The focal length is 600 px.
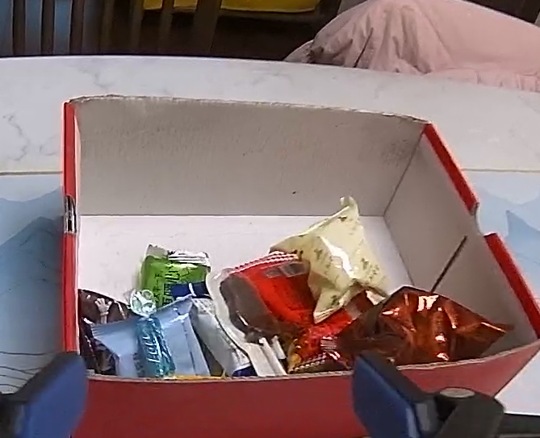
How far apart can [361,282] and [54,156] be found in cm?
28.1

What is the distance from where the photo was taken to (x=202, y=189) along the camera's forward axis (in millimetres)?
463

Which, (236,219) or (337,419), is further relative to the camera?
(236,219)

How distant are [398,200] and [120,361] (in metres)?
0.286

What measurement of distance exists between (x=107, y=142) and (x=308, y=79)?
334 mm

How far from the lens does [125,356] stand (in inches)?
12.70

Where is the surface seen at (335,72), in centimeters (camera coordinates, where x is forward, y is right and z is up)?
(71.1, 8.0, 17.6)

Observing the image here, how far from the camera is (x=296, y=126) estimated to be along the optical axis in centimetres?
44.5

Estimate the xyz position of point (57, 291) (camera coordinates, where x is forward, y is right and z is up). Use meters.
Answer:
(0.400, -0.147, -0.051)

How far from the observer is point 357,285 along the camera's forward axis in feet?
1.293

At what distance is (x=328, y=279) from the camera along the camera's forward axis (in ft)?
1.282

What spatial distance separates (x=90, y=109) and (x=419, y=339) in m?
0.256

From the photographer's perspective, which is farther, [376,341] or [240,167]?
[240,167]

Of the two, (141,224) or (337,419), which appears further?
(141,224)

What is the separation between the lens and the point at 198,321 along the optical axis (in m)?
0.367

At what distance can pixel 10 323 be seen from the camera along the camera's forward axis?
1.217ft

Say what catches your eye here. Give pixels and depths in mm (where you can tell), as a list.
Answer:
- snacks (268, 309): 402 mm
- red box (500, 381)

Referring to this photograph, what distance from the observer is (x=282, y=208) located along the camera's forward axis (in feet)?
1.643
